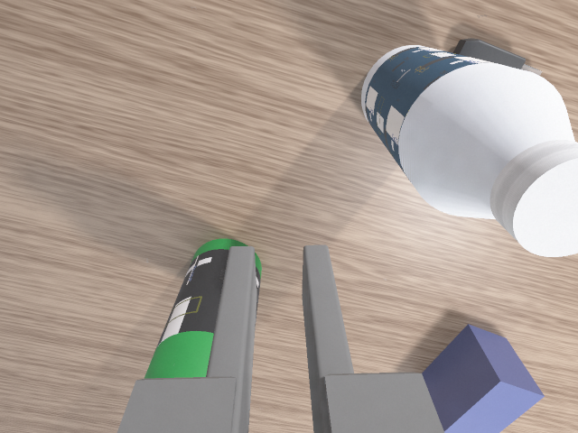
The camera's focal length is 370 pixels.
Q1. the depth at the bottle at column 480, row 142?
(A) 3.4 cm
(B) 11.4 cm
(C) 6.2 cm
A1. (B)

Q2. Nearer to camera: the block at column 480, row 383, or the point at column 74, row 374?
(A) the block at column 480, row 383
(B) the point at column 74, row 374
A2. (A)

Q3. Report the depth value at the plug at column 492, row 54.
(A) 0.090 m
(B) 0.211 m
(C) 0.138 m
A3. (B)

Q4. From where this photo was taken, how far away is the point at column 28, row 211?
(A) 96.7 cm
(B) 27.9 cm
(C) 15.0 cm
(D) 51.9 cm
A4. (B)

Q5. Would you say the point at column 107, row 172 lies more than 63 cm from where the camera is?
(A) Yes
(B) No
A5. (B)

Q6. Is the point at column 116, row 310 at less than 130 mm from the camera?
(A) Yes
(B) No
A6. (B)

